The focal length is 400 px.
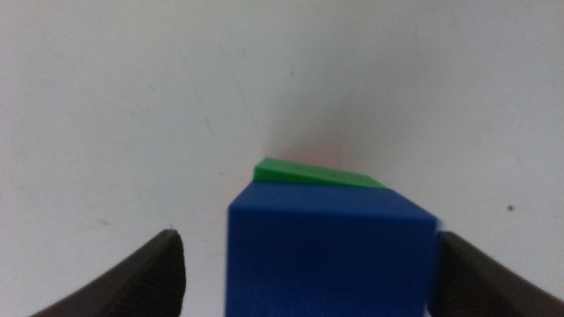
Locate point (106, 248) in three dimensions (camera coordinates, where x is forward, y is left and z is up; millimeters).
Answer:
(238, 101, -53)

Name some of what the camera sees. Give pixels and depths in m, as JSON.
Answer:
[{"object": "blue cube", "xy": [330, 256], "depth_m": 0.128}]

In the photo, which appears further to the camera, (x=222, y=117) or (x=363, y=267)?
(x=222, y=117)

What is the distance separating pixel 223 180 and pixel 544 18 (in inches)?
8.45

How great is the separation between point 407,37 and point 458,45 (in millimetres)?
31

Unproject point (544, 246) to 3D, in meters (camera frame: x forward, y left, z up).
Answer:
(0.241, -0.162, -0.052)

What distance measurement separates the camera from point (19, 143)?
0.770ft

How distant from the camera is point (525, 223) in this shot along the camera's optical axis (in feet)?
0.79

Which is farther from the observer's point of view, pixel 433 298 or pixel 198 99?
pixel 198 99

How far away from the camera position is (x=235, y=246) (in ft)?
0.42

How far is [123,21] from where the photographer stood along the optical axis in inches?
9.14

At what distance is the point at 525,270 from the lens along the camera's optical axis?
242 mm

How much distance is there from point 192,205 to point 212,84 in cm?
7.3

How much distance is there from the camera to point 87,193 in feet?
0.78

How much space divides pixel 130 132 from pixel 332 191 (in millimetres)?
131

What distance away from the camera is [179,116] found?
0.775 feet

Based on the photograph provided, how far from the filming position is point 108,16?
0.760 ft
